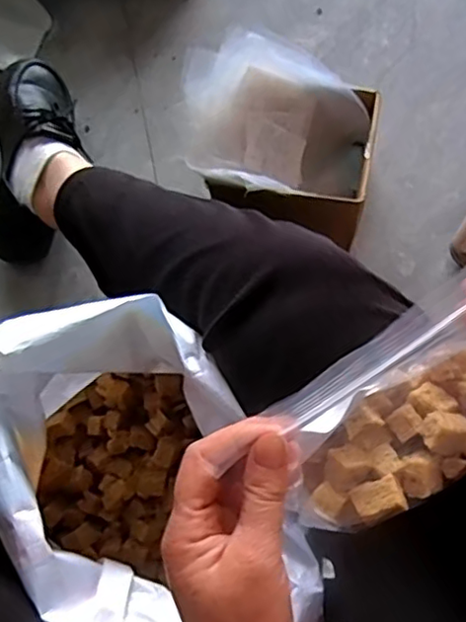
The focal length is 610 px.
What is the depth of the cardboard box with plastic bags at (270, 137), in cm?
69.2
